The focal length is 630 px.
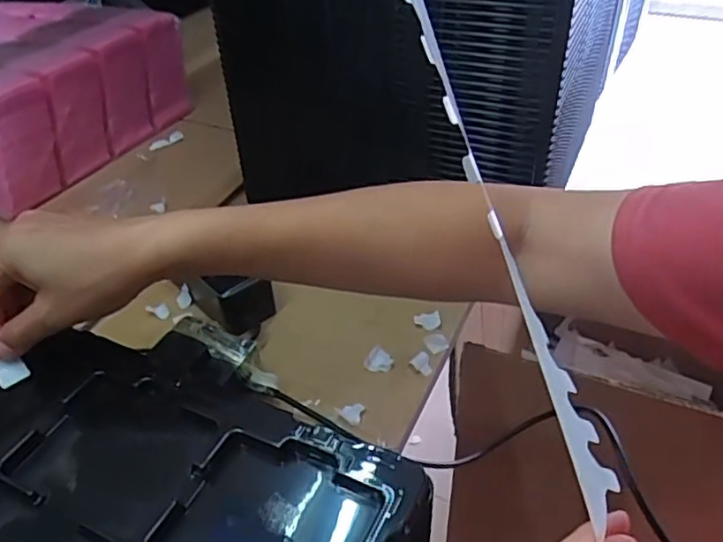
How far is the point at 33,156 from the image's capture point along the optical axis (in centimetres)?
69.2

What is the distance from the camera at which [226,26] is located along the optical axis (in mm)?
618

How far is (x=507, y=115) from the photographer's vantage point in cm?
81.0

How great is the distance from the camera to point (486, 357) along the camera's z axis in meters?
0.642

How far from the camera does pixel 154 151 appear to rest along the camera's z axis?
802 mm

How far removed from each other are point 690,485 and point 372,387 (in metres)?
0.338

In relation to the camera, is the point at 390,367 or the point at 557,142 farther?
the point at 557,142

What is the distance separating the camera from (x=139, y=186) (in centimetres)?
72.8

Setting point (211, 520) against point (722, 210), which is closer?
point (722, 210)

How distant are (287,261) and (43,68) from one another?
0.493 metres

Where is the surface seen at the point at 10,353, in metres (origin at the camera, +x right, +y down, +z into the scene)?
(-0.227, 0.053, 0.398)

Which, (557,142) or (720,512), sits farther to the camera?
(557,142)

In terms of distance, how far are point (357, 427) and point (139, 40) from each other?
0.602 meters

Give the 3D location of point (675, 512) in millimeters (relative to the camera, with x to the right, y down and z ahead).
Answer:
(312, 240, 626)

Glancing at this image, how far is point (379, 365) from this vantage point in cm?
53.1

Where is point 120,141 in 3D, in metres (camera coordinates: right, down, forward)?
(-0.314, -0.168, 0.809)

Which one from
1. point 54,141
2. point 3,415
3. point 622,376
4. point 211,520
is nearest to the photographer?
point 211,520

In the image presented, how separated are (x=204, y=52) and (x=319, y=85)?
43.0 cm

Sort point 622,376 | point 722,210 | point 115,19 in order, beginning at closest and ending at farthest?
point 722,210 < point 622,376 < point 115,19

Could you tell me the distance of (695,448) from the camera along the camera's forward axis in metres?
0.588

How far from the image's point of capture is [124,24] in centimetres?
82.1

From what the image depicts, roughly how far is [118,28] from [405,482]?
28.60 inches
